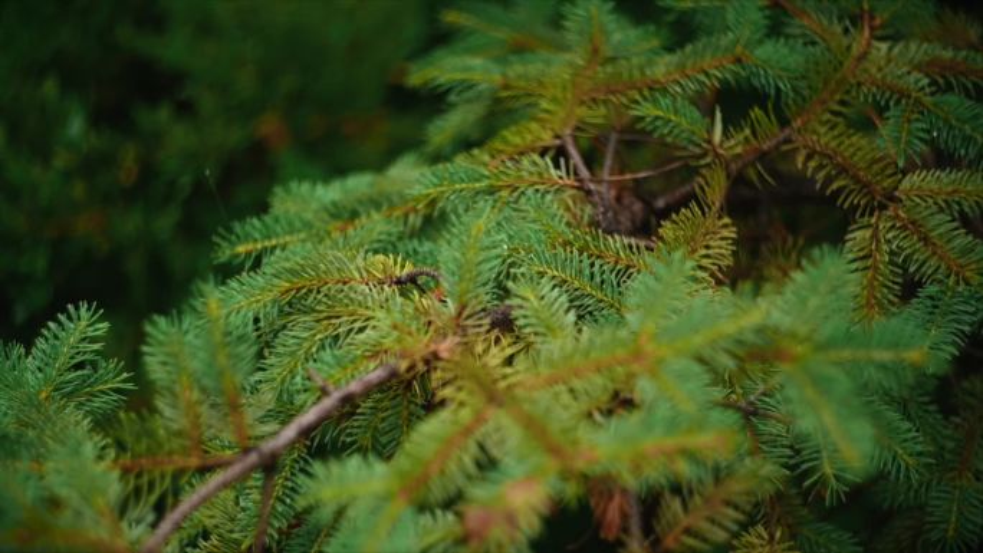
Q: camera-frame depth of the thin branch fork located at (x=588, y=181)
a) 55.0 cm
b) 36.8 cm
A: a)
